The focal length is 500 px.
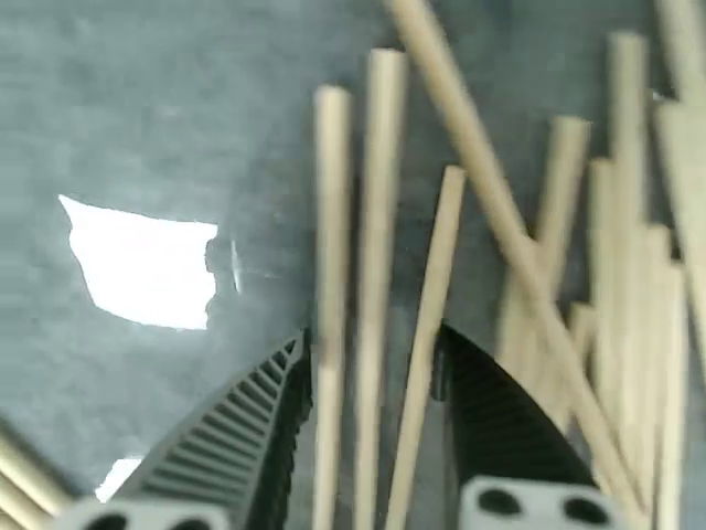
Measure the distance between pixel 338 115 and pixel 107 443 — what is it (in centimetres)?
10.9

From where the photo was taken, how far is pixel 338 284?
0.401 ft

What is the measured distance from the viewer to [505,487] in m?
0.076

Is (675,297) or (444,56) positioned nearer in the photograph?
(444,56)

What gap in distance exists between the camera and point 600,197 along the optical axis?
114 mm

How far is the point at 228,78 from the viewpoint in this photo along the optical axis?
103 millimetres

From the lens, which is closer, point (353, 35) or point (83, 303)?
point (353, 35)

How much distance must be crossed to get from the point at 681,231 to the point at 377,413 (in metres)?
0.088

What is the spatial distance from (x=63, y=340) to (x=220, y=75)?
0.253 feet

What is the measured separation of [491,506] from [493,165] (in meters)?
0.070

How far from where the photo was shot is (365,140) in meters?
0.109

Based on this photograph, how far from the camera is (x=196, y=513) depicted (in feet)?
0.237

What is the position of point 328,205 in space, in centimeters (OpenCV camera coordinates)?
(-0.5, -1.4, 11.4)

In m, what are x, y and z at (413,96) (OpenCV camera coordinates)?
(0.013, -0.036, 0.106)

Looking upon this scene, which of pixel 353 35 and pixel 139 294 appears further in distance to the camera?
pixel 139 294

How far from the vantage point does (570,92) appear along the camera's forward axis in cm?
10.7

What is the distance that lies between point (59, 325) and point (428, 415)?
0.325 feet

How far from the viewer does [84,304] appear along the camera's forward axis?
12.2 centimetres

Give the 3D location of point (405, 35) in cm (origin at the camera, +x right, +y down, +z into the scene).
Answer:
(1.1, -4.7, 10.2)

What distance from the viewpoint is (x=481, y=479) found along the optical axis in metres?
0.078

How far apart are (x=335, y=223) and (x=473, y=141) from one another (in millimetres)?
36
